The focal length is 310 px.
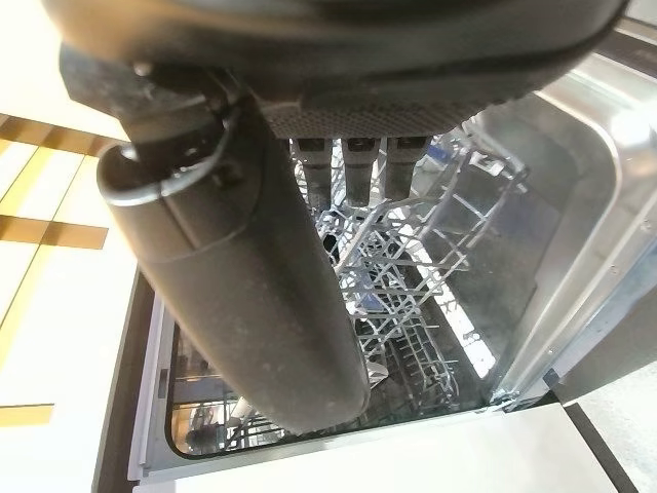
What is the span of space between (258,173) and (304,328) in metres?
0.03

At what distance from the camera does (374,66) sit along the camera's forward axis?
0.157 feet

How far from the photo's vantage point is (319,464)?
1.083ft

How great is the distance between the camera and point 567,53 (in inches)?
1.91

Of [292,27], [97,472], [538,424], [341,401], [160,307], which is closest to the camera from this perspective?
[292,27]

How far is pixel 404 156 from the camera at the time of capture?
11.2 cm

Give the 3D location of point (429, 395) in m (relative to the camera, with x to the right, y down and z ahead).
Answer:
(0.158, 0.215, 0.479)

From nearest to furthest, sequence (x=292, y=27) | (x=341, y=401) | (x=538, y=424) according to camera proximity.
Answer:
1. (x=292, y=27)
2. (x=341, y=401)
3. (x=538, y=424)

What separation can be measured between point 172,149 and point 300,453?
0.37 metres

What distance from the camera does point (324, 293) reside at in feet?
0.23

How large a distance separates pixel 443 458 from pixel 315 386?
42.4 cm

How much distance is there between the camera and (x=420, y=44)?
0.146ft

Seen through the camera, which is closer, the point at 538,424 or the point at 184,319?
the point at 184,319

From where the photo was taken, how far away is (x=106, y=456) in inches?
9.65

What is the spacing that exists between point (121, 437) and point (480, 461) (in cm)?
43.5

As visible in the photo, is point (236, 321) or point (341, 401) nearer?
point (236, 321)

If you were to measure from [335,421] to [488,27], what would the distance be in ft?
0.32

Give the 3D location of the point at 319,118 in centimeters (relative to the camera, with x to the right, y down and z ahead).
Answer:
(-0.2, -2.9, 6.4)

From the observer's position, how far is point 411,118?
0.215 ft

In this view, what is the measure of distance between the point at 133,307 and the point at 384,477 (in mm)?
340

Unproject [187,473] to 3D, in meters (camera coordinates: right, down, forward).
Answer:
(-0.125, 0.195, 0.278)

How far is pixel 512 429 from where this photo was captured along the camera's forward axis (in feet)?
1.63
